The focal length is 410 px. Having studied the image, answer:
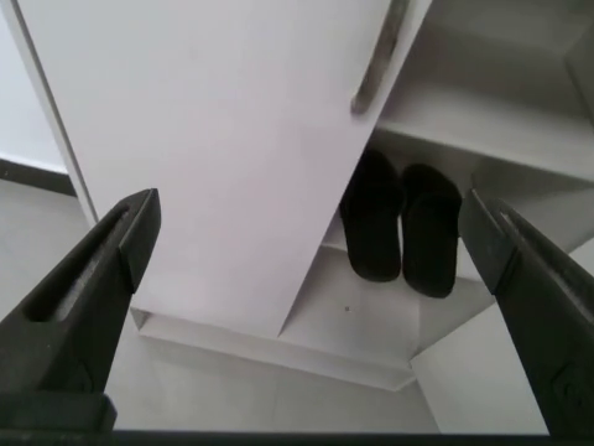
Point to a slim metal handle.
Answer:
[378, 62]

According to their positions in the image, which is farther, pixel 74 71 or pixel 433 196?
pixel 433 196

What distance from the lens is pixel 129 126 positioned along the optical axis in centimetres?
33.6

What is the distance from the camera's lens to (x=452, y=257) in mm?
545

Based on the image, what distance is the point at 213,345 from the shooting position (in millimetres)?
773

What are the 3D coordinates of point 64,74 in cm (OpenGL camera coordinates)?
(-17.7, 11.3, -30.2)

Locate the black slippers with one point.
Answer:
[402,228]

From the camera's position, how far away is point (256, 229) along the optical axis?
0.426 m

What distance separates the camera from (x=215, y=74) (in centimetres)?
28.6

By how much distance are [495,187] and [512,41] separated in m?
0.193

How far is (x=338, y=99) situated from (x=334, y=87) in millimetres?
11

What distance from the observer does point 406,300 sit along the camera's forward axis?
0.746 metres

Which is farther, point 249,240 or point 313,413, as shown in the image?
point 313,413

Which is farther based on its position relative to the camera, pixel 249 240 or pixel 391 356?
pixel 391 356

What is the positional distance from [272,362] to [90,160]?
1.769ft

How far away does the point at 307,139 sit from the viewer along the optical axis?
32.2 cm

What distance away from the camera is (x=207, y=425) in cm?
69.6

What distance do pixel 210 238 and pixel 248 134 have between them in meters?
0.164

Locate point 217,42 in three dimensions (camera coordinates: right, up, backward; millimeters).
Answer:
(-53, 120, -267)
